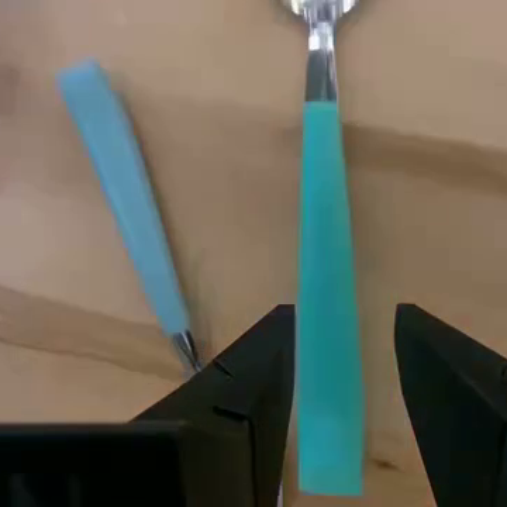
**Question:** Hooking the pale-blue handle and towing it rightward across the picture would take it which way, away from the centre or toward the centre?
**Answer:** Toward the centre.

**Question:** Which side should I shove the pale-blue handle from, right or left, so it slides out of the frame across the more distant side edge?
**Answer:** Left.

